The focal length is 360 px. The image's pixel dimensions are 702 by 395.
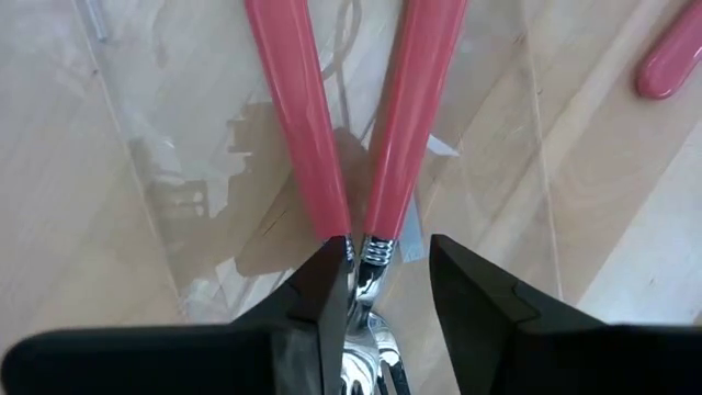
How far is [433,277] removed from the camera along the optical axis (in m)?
0.10

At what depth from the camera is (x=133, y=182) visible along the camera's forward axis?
0.12 metres

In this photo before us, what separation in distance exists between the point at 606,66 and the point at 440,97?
0.08 meters

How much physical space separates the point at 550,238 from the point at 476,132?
59 mm

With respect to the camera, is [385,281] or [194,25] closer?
[194,25]

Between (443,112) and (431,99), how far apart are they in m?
0.01

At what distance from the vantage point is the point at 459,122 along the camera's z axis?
13.7 cm

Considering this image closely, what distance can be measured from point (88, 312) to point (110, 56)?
0.08m

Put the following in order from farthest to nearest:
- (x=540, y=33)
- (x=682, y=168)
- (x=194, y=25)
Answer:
(x=682, y=168)
(x=540, y=33)
(x=194, y=25)

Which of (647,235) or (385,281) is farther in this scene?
(647,235)

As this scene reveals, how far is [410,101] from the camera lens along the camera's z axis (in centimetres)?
12.1

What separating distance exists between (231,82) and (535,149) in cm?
12.0

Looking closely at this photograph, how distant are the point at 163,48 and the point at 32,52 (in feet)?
0.12

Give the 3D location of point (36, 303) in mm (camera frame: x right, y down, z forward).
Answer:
(-102, 35, 116)

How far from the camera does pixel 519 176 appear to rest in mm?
145

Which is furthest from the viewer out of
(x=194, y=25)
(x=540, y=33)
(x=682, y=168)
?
(x=682, y=168)

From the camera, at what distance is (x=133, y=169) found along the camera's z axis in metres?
0.12

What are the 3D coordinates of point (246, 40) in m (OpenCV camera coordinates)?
(-0.034, -0.052, 0.117)

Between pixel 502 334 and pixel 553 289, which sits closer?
pixel 502 334

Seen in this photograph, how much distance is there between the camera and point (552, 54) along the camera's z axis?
0.14 meters

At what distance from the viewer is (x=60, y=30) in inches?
4.18

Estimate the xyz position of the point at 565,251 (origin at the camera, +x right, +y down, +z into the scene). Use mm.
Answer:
(95, 24, 156)

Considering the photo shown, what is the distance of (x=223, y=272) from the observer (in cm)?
12.7
